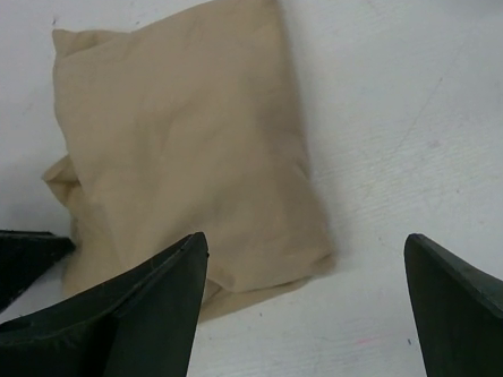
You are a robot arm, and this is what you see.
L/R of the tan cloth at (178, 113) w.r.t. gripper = Left
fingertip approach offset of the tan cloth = 162 mm
